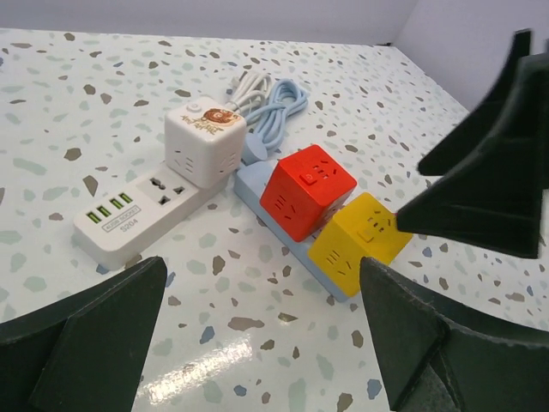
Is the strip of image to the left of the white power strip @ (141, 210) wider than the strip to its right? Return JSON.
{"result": "no"}
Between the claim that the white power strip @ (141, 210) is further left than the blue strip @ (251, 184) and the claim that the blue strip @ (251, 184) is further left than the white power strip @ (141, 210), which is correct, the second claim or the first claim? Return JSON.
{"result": "the first claim"}
